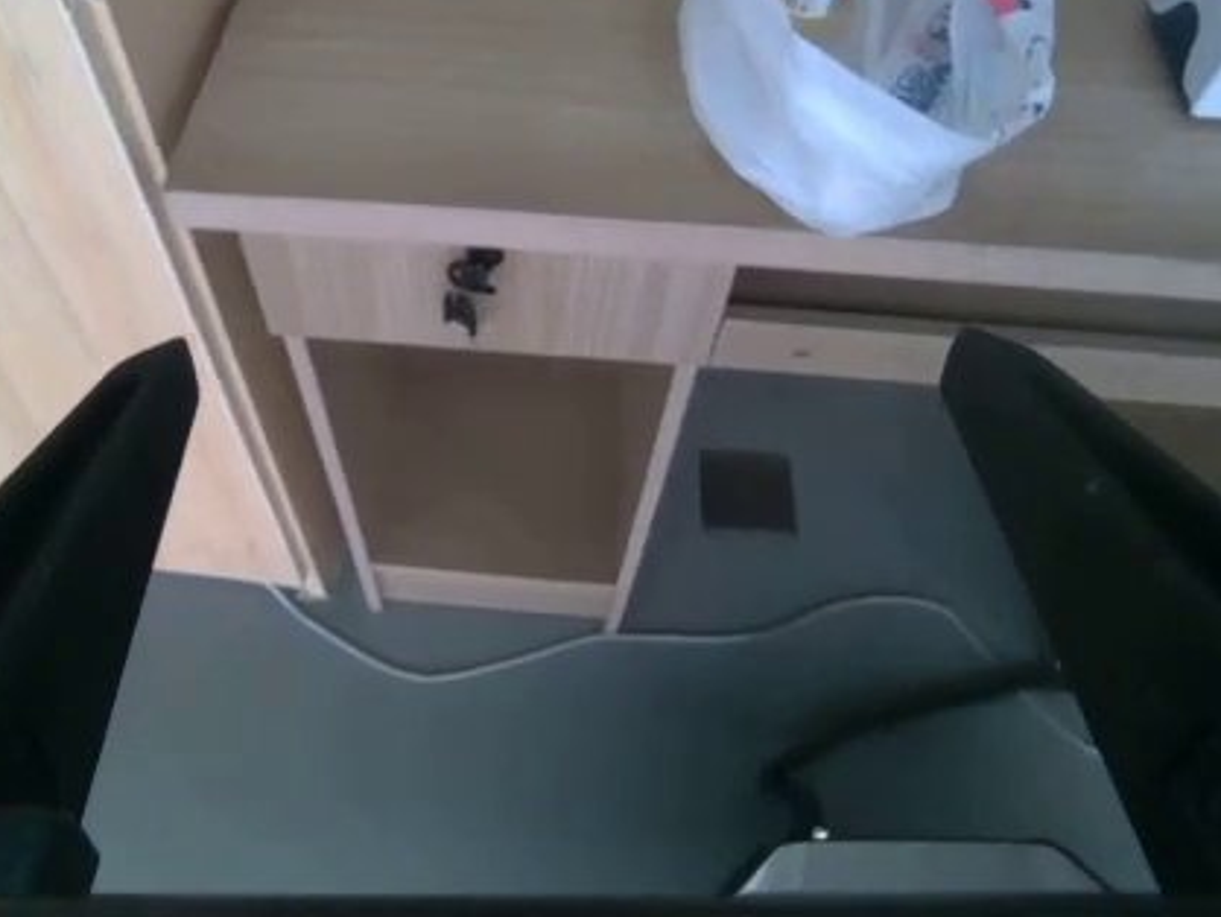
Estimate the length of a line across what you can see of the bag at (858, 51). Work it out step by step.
Physical size ≈ 19.0 cm
Edge pixels: (682, 51), (1050, 51)
Size in the image = 1050 - 682 = 368 px
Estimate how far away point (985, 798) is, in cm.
104.5
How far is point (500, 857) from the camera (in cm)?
101.9
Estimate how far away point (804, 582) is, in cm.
117.8
